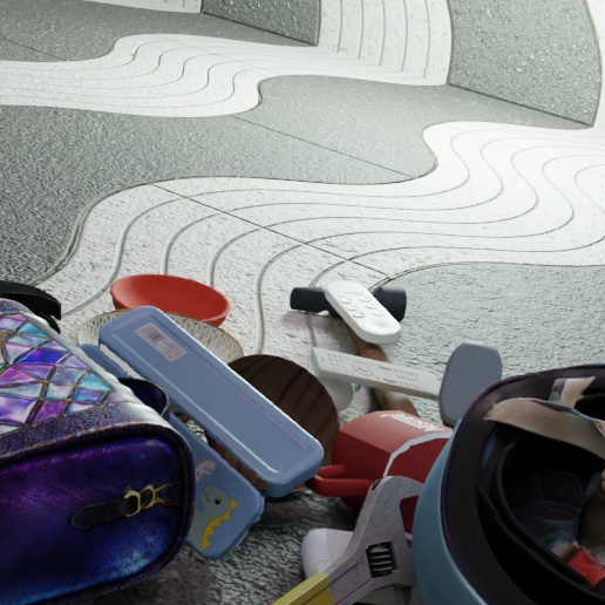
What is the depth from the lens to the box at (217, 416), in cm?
79.9
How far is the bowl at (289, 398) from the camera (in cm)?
87.0
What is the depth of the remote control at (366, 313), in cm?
112.4
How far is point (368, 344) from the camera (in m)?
1.07
